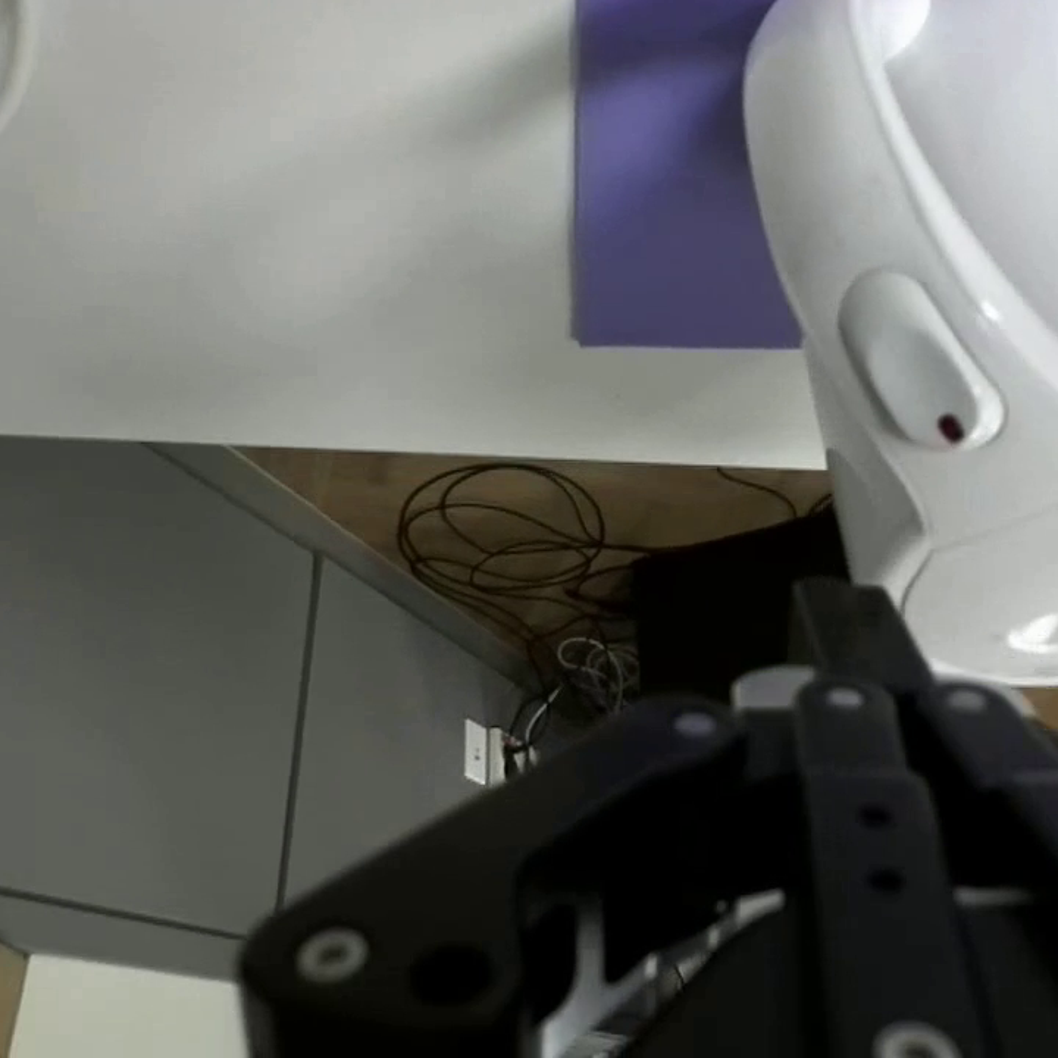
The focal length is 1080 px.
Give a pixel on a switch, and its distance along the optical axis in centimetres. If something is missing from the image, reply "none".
(919, 362), 18.9 cm
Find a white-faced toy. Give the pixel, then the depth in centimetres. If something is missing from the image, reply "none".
none
